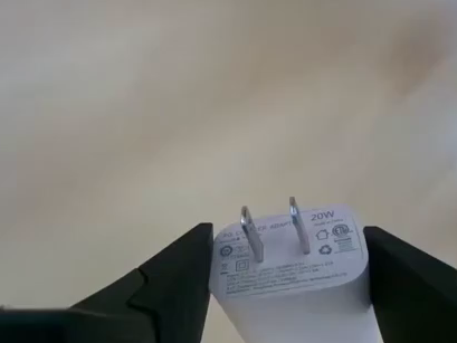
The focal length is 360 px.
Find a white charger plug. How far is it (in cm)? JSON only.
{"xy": [289, 265], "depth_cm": 9.1}
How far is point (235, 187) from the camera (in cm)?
22.4
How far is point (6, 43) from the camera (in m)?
0.167
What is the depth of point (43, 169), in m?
0.174
